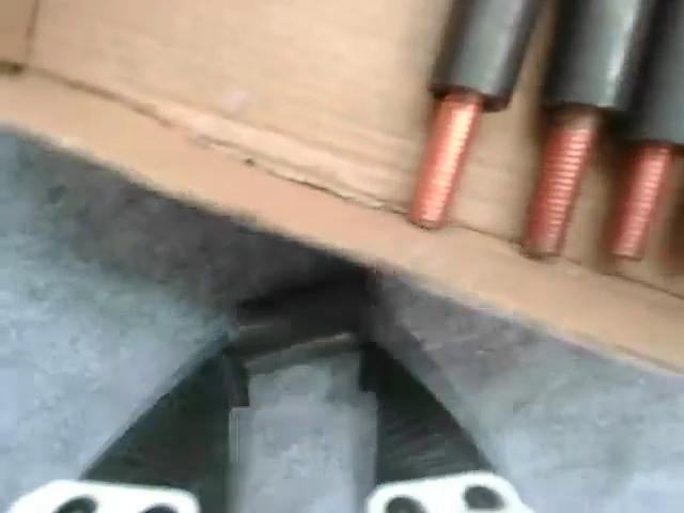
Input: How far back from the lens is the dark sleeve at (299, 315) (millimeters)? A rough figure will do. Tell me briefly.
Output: About 109 millimeters from the camera.
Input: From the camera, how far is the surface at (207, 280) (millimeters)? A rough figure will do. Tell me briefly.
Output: 127 millimeters, roughly.
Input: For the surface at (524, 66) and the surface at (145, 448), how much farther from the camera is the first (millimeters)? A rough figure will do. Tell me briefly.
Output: The gap is 30 millimeters.
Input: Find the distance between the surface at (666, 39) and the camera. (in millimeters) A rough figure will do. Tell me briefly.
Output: About 100 millimeters.
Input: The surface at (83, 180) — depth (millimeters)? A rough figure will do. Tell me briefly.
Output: Close to 125 millimeters.
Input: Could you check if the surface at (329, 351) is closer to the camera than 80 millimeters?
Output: no
